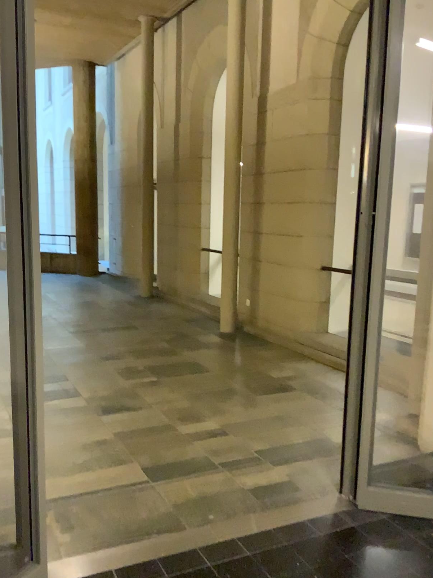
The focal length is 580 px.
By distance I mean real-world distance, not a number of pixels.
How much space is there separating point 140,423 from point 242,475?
1.05 metres

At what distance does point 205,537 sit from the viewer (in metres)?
2.75

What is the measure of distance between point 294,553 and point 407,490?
0.77 metres

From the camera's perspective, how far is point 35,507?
2.38 meters

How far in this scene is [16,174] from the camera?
2.08 metres

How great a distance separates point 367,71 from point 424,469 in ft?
7.17

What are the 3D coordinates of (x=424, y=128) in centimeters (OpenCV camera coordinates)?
(99, -77, 276)

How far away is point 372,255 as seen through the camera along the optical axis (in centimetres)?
289

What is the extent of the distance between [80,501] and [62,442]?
839 millimetres

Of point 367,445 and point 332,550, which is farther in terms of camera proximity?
point 367,445

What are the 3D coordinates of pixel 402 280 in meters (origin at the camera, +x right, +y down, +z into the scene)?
(0.93, -0.04, 2.88)

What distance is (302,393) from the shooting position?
4.96m

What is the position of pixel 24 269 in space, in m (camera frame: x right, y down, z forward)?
(-0.71, -0.07, 2.14)

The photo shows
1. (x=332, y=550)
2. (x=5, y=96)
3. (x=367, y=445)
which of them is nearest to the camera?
(x=5, y=96)

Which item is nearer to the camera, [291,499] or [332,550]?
[332,550]

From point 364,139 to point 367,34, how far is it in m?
0.52

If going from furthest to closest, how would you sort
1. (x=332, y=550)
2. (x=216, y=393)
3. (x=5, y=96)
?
(x=216, y=393), (x=332, y=550), (x=5, y=96)

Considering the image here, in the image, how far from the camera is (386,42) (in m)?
2.77

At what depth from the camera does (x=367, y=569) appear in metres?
2.52

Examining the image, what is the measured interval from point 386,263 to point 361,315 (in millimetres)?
322

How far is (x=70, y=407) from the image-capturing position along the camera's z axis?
4.45 meters

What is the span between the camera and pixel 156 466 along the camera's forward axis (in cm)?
349
